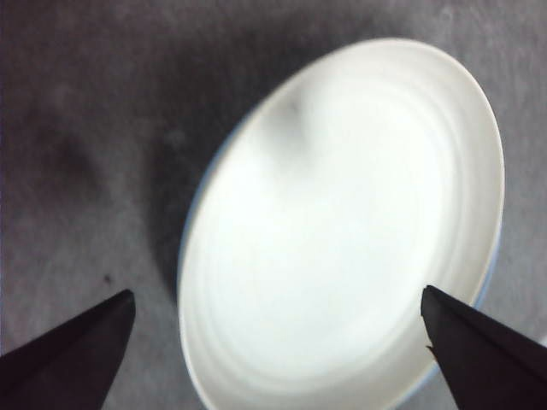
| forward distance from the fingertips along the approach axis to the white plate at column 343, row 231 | 8.6 centimetres |
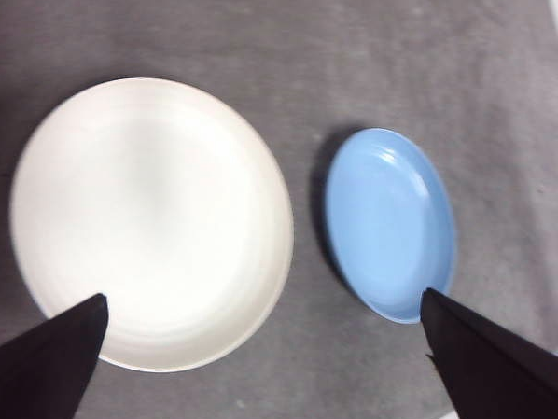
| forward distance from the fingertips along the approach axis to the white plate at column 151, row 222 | 18.1 centimetres |
